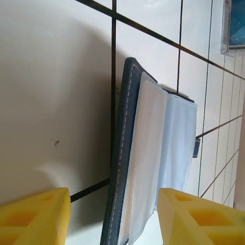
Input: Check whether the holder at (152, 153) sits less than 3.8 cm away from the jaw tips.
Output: nope
